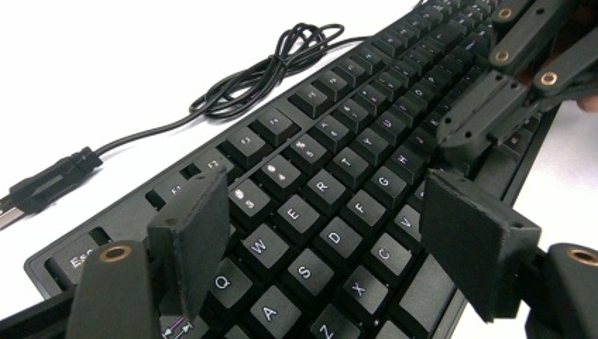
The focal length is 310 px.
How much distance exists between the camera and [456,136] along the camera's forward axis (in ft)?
0.457

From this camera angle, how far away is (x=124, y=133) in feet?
0.526

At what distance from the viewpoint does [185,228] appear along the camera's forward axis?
6.5 centimetres

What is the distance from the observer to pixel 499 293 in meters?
0.066

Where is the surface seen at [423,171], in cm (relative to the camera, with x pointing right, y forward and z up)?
(6.4, 15.7, -0.1)

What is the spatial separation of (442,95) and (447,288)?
0.122m

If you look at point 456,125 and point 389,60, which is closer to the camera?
point 456,125

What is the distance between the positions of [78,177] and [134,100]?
57mm

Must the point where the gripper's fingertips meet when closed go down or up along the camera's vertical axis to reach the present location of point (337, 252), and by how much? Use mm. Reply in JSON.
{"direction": "down", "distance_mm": 25}

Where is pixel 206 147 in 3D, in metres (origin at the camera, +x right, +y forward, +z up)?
(-0.043, 0.141, 0.010)

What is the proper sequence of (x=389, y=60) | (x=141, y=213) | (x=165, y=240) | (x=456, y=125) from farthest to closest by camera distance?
(x=389, y=60)
(x=456, y=125)
(x=141, y=213)
(x=165, y=240)

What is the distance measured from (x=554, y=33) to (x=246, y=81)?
0.161 m

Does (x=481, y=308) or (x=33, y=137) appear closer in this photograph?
(x=481, y=308)

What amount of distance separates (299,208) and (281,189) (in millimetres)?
11

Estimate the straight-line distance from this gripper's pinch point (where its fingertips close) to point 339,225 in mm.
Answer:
22

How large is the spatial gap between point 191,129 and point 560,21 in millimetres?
187

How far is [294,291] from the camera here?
0.368 feet

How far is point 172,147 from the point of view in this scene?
160 millimetres

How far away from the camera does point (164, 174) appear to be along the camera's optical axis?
12.9 centimetres

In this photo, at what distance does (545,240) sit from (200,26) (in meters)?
0.256

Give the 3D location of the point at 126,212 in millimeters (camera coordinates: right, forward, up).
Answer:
(-67, 118, -17)

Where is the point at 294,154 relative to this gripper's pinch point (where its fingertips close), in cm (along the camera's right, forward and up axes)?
(-1.2, 3.1, 1.4)

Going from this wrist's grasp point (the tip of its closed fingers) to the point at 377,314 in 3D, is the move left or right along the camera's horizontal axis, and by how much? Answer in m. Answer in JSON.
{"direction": "right", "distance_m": 0.019}

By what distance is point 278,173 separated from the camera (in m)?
0.135

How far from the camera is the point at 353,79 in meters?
0.181

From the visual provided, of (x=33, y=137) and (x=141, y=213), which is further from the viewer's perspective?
(x=33, y=137)

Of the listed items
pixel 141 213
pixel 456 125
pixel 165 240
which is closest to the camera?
pixel 165 240
